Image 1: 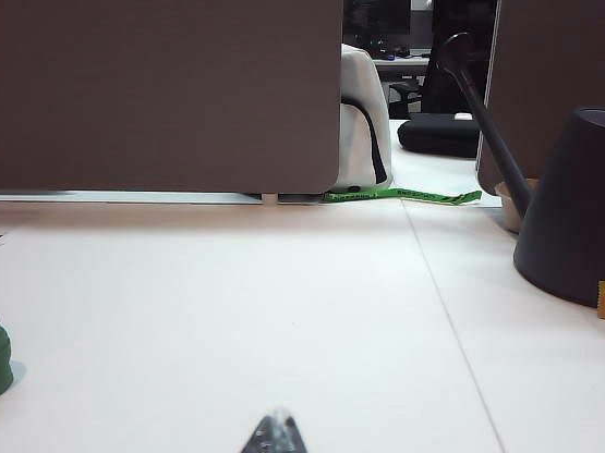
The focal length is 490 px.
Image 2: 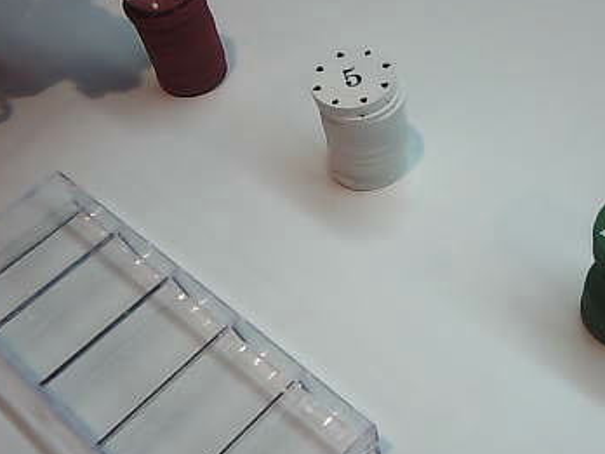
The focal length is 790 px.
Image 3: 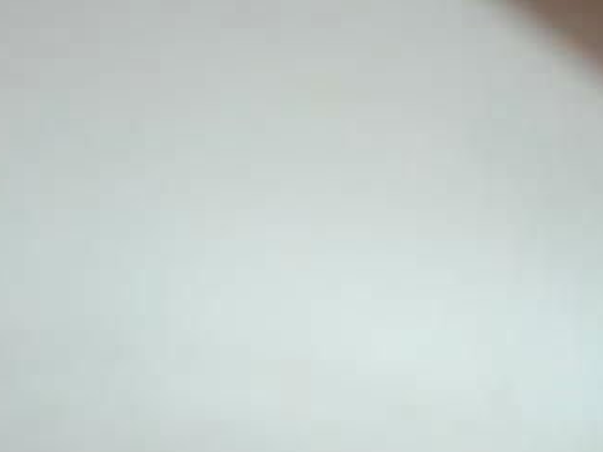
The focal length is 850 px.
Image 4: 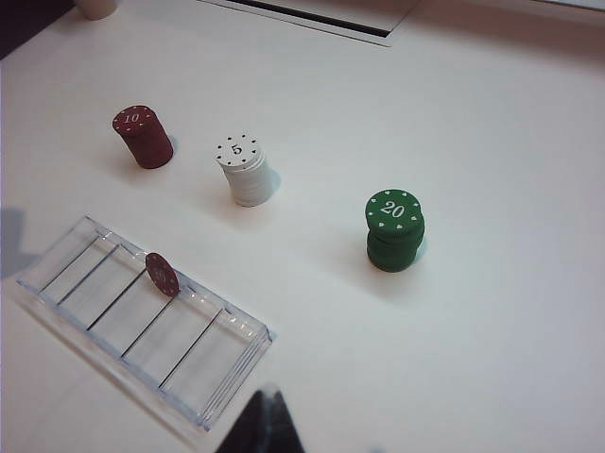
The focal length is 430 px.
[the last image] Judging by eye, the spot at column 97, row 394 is 31 cm from the camera.
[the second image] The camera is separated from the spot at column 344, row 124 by 35 cm.
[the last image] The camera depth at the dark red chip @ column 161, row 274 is 34 cm.
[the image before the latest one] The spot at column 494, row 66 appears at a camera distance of 42 cm.
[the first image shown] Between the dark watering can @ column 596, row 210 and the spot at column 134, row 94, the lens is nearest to the dark watering can @ column 596, row 210.
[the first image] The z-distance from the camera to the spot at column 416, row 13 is 366 cm.
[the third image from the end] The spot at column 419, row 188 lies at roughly 37 cm from the camera.
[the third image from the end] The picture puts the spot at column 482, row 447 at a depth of 29 cm.
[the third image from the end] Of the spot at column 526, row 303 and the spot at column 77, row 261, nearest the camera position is the spot at column 526, row 303.
